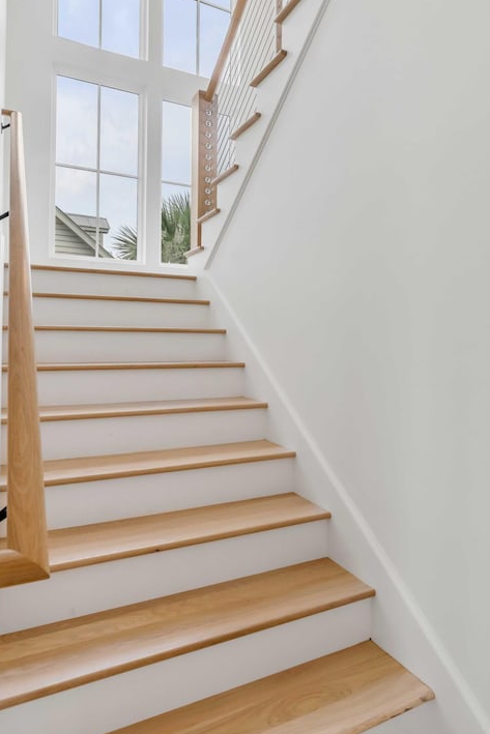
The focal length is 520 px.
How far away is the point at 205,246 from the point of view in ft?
9.89

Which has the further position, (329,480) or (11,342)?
(329,480)

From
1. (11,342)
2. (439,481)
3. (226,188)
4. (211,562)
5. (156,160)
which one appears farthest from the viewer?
(156,160)

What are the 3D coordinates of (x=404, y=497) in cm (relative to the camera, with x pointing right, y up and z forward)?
(47, -38, 156)

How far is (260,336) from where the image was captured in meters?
2.41

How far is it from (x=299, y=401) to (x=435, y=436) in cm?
73

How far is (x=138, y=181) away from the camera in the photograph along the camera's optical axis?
161 inches

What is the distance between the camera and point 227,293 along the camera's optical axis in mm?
2759

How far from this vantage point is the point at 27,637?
143 centimetres

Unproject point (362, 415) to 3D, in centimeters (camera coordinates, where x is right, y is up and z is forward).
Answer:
(38, -16, 173)

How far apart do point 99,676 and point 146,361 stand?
57.9 inches

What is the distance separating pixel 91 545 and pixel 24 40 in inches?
140

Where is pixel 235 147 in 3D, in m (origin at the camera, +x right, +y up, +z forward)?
(-0.05, 1.13, 2.62)

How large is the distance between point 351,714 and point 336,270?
51.0 inches

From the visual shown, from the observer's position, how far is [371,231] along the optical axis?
5.39 feet

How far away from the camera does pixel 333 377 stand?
1.89m

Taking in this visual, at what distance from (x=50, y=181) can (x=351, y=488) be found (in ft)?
10.2

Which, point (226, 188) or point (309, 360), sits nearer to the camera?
point (309, 360)

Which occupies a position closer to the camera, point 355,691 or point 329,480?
point 355,691

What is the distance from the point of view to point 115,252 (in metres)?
4.05

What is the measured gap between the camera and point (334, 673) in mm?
1556

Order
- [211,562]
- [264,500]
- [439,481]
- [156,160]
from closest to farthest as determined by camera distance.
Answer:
[439,481]
[211,562]
[264,500]
[156,160]

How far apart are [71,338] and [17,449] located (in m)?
1.72
